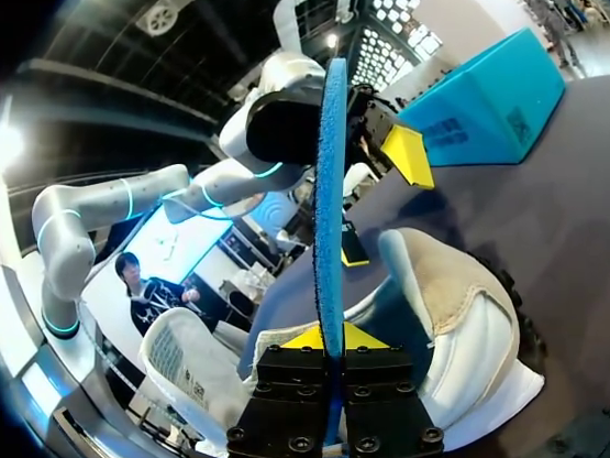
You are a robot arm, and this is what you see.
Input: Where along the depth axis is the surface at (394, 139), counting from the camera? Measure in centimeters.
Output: Approx. 13 centimeters.
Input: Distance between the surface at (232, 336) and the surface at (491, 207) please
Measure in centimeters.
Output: Approx. 176 centimeters.
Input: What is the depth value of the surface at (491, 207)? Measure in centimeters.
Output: Approx. 20 centimeters.
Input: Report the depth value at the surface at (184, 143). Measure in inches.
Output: Approx. 219 inches.
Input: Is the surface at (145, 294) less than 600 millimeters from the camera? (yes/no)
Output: No.
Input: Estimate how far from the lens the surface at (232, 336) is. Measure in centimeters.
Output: Approx. 155 centimeters.
